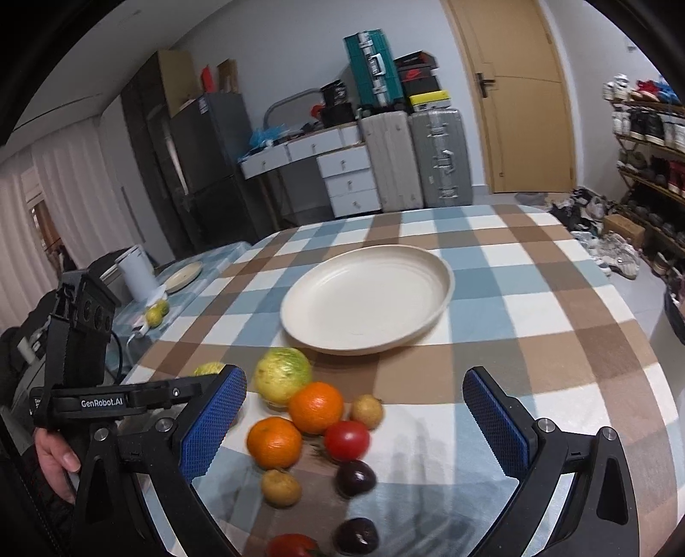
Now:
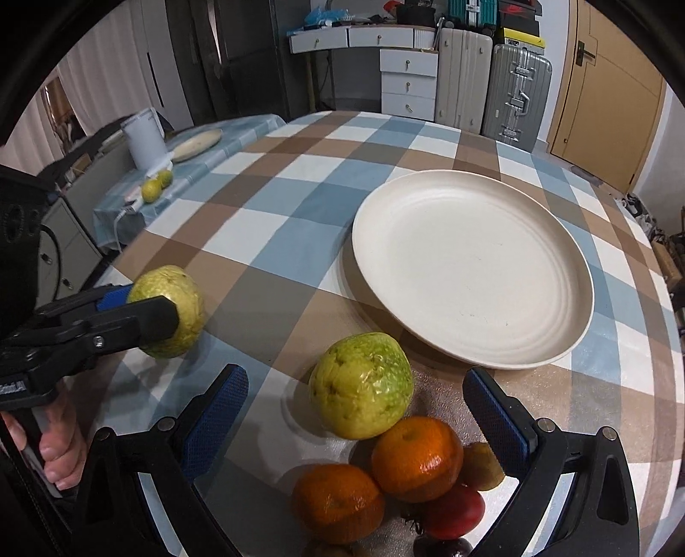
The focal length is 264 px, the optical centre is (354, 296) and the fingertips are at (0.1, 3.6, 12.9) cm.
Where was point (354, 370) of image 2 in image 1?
[268, 360]
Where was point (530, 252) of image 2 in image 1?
[410, 283]
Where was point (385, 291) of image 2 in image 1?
[302, 335]
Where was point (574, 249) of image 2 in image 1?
[441, 266]
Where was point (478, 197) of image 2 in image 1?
[369, 262]
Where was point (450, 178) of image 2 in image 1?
[348, 258]
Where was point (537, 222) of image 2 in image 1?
[415, 260]
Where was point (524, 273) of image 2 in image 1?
[403, 297]
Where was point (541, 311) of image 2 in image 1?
[419, 310]
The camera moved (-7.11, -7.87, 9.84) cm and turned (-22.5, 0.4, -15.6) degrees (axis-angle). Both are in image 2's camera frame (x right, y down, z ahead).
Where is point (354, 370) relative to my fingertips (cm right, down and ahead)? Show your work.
In image 1: (268, 360)
Lens distortion: small
Corrected for the turn = (268, 360) rotated by (22.5, -0.4, 15.6) degrees = (266, 230)
Disparity in y = 230 - 370 = -140 px
Pixels from centre = 230 - 296 = -66 px
Depth = (focal length · move down - pixels from centre · move ahead) / disparity = (264 · (-7.87) - (-66) · 9.84) / (-140) = (-2077.68 - (-649.44)) / (-140) = -1428.24 / (-140) = 10.2 cm
Right of the camera = (x - centre x) · depth / focal length = (354 - 354) · 10.2 / 264 = 0.0 cm
Down from the camera = (y - centre y) · depth / focal length = (370 - 296) · 10.2 / 264 = 2.9 cm
From the fingertips = (right, down, depth) - fingertips = (0.0, 2.9, 10.2) - (0.1, 3.6, 12.9) = (-0.1, -0.7, -2.7) cm
Between the fingers? maybe
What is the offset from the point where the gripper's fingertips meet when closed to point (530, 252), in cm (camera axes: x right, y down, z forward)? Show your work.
In image 1: (410, 283)
Lens distortion: too large to triangulate
Depth by eye ≈ 19.3 cm
Right of the camera ≈ 15.5 cm
Down from the camera ≈ -3.9 cm
From the fingertips = (right, down, depth) - fingertips = (15.5, -3.9, 19.3) - (0.1, 3.6, 12.9) = (15.4, -7.5, 6.4) cm
Between the fingers? no
